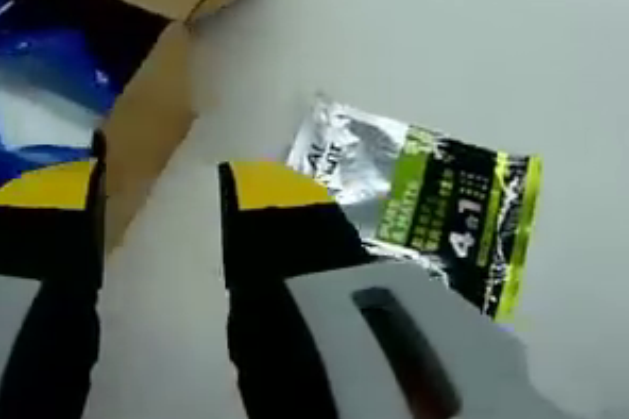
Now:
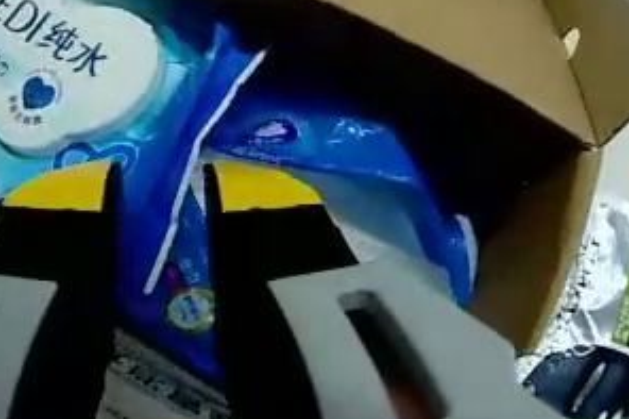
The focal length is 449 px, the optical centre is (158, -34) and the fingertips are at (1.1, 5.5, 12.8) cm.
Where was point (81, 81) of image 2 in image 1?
out of view
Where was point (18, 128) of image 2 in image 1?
out of view
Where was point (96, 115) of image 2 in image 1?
out of view
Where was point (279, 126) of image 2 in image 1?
[25, 43]
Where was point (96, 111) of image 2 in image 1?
out of view
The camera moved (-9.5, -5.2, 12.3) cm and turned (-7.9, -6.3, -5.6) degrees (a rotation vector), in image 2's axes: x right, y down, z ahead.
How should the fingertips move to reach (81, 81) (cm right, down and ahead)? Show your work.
In image 1: out of view, so can't triangulate
Depth ≈ 16.6 cm
Right of the camera ≈ -2.9 cm
Down from the camera ≈ 4.4 cm
From the fingertips = (right, down, depth) - fingertips = (-2.9, 4.4, 16.6) - (1.1, 5.5, 12.8) = (-4.0, -1.1, 3.8) cm
Between the fingers? no
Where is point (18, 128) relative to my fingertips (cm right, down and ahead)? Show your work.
In image 1: out of view, so can't triangulate
Depth ≈ 16.1 cm
Right of the camera ≈ -5.5 cm
Down from the camera ≈ 6.3 cm
From the fingertips = (right, down, depth) - fingertips = (-5.5, 6.3, 16.1) - (1.1, 5.5, 12.8) = (-6.6, 0.8, 3.3) cm
Between the fingers? no
